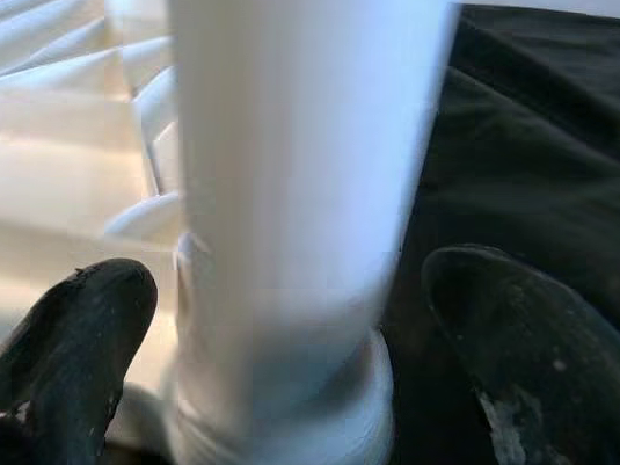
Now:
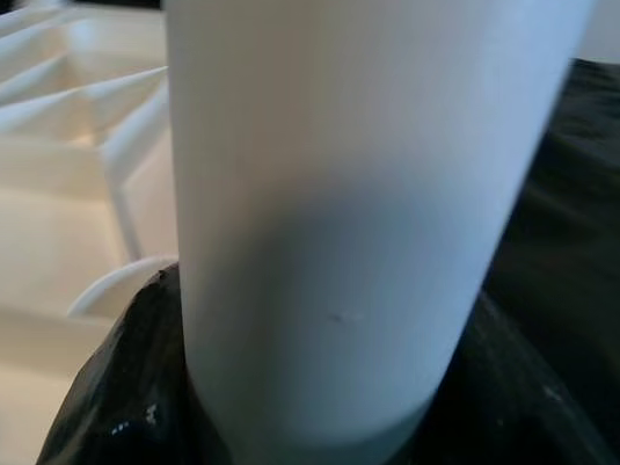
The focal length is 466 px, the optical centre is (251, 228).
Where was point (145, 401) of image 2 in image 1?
moved
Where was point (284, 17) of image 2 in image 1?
out of view
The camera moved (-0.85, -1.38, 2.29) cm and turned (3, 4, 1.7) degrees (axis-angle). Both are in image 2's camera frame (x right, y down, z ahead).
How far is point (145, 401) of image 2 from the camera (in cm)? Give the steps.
In image 1: it moved, so can't triangulate
Depth ≈ 5.5 cm
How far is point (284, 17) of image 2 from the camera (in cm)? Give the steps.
In image 1: out of view, so can't triangulate
Depth ≈ 4.1 cm
